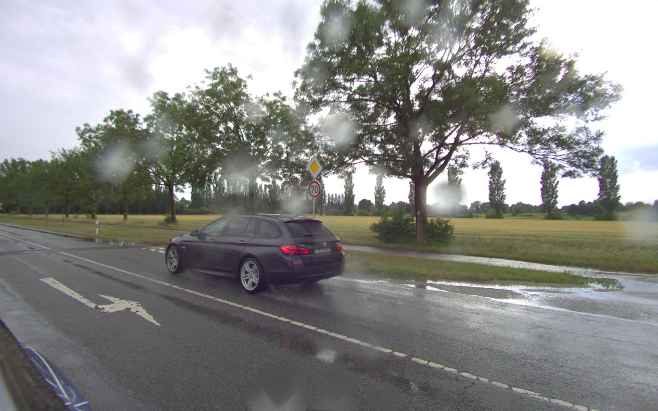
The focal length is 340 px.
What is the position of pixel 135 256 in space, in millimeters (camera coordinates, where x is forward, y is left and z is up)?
(11927, 6568, -1747)

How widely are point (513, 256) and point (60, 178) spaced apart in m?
69.0

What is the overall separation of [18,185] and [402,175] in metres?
82.8

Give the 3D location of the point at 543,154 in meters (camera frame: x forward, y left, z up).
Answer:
(15.06, -9.68, 2.13)

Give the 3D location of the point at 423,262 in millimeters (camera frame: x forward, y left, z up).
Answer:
(11119, -3244, -1855)

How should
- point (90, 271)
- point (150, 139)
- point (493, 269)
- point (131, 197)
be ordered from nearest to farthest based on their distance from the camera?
point (90, 271) < point (493, 269) < point (150, 139) < point (131, 197)

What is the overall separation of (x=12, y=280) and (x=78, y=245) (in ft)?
32.8

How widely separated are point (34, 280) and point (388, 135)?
45.3ft

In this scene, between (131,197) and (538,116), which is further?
(131,197)

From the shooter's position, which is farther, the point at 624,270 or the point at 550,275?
the point at 624,270

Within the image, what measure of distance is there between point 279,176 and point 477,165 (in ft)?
45.2

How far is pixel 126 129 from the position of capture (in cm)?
3012

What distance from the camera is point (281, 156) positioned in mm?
25700

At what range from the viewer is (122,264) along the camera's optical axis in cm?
981

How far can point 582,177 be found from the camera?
14.7m

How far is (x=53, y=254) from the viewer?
11923 mm

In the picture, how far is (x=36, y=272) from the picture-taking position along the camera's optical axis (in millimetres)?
8167

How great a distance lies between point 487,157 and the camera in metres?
19.9

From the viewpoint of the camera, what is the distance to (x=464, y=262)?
36.1 feet

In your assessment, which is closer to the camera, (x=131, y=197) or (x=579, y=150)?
(x=579, y=150)

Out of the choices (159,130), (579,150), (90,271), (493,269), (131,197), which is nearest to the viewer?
(90,271)

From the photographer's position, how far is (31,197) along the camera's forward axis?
67.3 metres

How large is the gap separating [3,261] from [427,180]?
645 inches
